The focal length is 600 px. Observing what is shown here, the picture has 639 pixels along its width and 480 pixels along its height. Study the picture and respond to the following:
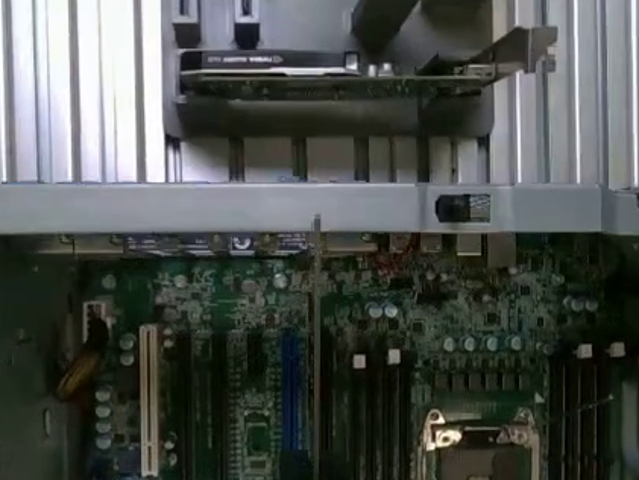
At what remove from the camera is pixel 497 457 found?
36.3cm

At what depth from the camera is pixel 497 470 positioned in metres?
0.363

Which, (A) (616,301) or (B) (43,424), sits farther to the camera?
(A) (616,301)

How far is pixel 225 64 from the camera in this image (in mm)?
298

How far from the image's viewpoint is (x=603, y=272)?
382 mm

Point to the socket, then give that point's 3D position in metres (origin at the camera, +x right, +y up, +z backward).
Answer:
(481,470), at (0.098, -0.140, -0.361)

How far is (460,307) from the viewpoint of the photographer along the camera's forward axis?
368mm

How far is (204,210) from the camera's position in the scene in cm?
19.9

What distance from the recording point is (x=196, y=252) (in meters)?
0.336

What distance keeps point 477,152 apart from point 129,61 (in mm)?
226

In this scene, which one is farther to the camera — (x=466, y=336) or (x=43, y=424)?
(x=466, y=336)

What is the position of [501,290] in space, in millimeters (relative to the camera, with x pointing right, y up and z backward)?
(110, -31, -372)

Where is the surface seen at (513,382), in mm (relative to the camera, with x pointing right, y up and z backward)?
(116, -86, -364)

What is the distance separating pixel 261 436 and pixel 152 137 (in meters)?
0.194

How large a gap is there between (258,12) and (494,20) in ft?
0.513

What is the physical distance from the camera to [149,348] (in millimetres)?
328

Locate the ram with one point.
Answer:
(316, 372)

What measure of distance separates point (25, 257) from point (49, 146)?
127mm
